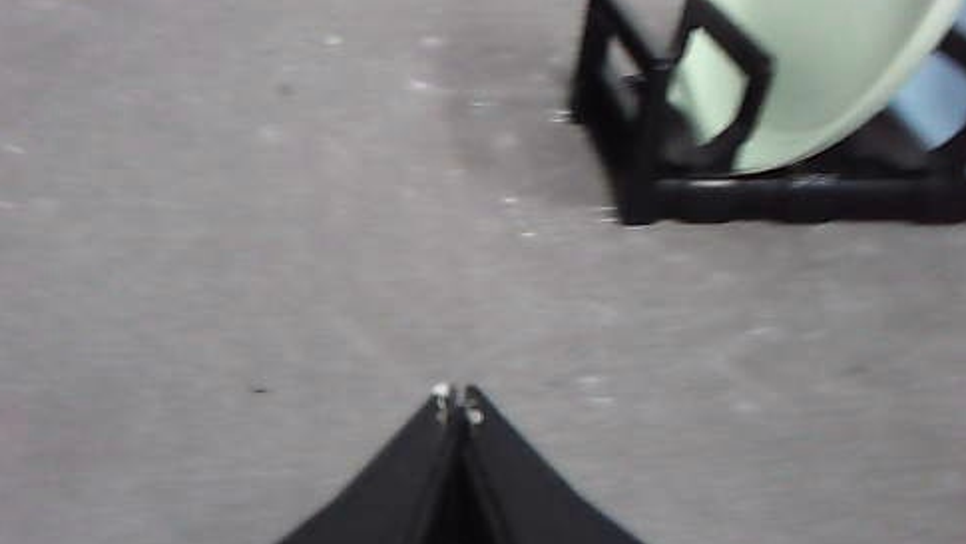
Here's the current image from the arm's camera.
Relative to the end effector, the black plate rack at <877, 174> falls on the right.
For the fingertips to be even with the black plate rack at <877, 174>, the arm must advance 12.5 in.
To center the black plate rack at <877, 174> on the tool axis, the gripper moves 8.0 in right and 2.2 in down.
